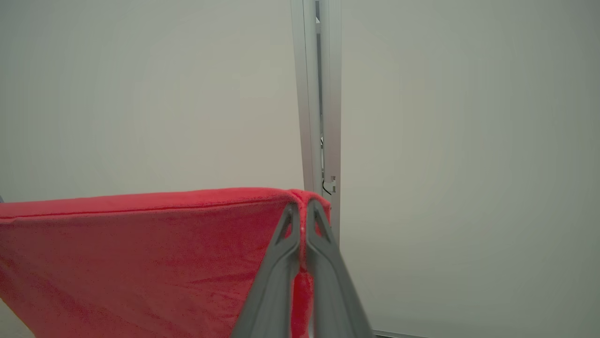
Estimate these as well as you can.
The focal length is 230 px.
(1) How far is pixel (177, 60) beyond the metal post at (316, 94) as seen from the camera? (in millimeters) No need to be exact. Number only.
Solution: 59
(2) Report the point-to-point distance between the metal post at (316, 94) and pixel (527, 226). (in millimeters) No need to be exact. Number only.
Solution: 362
(3) If you measured straight from pixel (311, 98) to pixel (501, 195) with a ruler, what would you get? (in millimeters) No need to be exact. Number only.
Solution: 300
(4) For my depth test, please say which of pixel (543, 70) and pixel (527, 226) is the farther object.
Solution: pixel (527, 226)
(5) how far apart pixel (380, 172) and pixel (543, 70)
(in millimeters) No need to be exact. Number only.
Solution: 230
(6) What depth would a depth sensor at the camera report for pixel (478, 45)? (in millimeters) No need to be exact. Number only.
Solution: 278
(7) Pixel (380, 172) — depth? (in millimeters) No need to be exact. Number only.
Solution: 348
